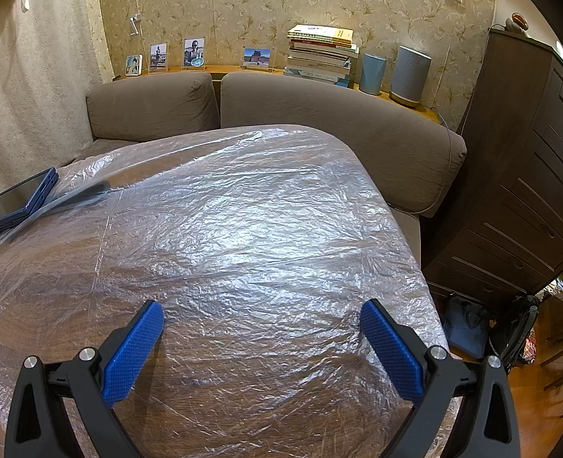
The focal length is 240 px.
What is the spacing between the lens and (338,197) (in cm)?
16.3

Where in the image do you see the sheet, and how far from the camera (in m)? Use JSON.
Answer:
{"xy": [237, 229], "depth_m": 0.140}

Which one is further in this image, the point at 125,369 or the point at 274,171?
the point at 274,171

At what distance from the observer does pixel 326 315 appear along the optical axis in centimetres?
10.9

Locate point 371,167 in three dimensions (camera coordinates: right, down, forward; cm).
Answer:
(32.0, -22.0, 78.8)

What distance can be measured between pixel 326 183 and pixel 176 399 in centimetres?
16.4

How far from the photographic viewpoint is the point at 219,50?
2.875ft

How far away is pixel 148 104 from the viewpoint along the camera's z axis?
2.896ft

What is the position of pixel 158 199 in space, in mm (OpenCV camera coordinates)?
(-88, -22, 154)

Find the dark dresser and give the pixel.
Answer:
(527, 171)

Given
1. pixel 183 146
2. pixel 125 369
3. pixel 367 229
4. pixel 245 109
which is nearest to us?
pixel 125 369

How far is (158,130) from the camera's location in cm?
95.6

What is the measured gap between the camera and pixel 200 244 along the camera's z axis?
13.1 cm

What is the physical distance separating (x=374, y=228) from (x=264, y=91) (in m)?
0.78

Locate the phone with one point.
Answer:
(17,206)

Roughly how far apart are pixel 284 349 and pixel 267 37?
1143mm

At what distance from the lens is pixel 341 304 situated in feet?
0.37

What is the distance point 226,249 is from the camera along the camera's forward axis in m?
0.13

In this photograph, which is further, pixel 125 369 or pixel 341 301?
pixel 341 301

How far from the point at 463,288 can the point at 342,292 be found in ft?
4.35

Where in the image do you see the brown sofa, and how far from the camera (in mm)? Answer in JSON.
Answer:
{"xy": [353, 125], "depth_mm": 723}
